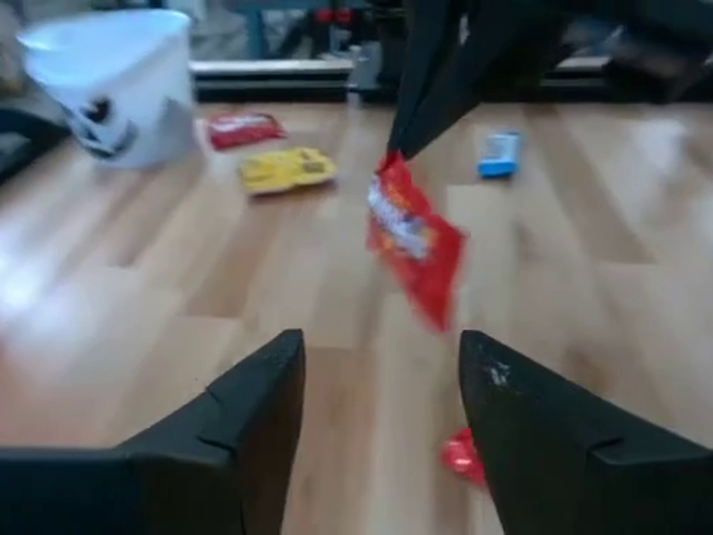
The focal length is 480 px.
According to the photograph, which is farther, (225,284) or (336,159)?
(336,159)

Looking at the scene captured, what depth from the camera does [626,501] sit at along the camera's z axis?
0.06 meters

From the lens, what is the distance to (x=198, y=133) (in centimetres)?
52.7

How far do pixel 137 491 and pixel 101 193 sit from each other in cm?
45.3

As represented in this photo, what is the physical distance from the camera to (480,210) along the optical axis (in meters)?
0.38

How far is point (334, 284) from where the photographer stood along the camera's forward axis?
31.6 centimetres

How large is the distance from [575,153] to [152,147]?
401mm

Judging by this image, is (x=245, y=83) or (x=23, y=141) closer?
(x=23, y=141)

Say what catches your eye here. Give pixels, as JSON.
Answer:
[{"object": "red candy packet", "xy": [412, 241]}]

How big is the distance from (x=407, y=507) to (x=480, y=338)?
132 mm

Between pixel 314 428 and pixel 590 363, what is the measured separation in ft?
0.49

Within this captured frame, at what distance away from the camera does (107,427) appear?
0.23 m

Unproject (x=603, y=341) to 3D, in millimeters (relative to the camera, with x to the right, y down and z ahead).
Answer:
(138, 41, 271)

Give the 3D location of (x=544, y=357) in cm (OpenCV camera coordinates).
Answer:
(10.2, 4.9, 26.3)

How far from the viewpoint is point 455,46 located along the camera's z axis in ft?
0.70

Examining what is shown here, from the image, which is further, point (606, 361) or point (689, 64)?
point (606, 361)

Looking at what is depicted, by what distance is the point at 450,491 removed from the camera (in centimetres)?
20.6

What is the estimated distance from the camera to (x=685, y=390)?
0.24m
